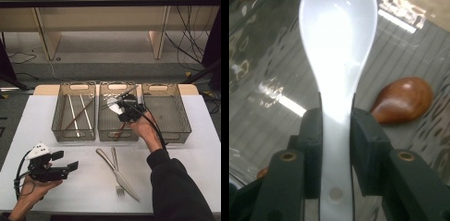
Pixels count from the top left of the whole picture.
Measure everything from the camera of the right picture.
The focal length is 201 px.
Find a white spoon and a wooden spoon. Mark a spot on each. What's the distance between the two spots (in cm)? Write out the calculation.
White spoon: at (337, 41), depth: about 8.2 cm
Wooden spoon: at (401, 99), depth: about 17.9 cm
Difference in the image plane: about 7.0 cm
Depth difference = 17.9 - 8.2 = 9.7 cm
Distance = sqrt(difference in the image plane^2 + depth difference^2) = sqrt(7.0^2 + 9.7^2) = 12.0 cm
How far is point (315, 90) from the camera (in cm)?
19.7
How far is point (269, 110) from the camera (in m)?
0.189
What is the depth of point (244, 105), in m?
0.190
